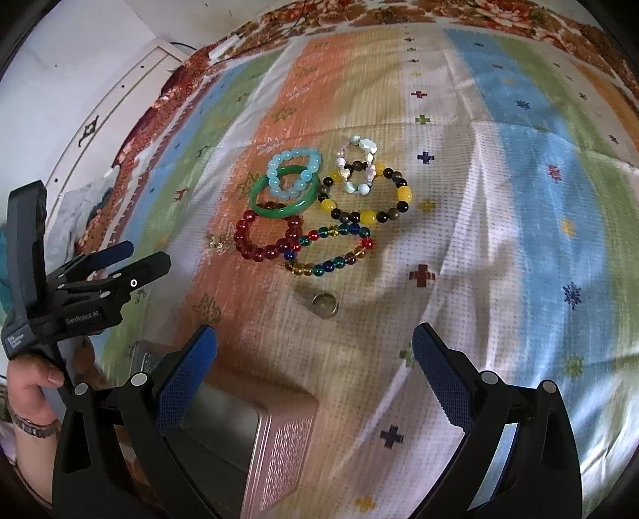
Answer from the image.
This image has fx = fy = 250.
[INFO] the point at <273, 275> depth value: 0.213 meters
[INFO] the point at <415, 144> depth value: 0.208 meters
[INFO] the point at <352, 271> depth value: 0.189 meters
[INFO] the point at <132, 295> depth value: 0.281 meters
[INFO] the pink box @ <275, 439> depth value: 0.104 meters
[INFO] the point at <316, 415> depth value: 0.152 meters
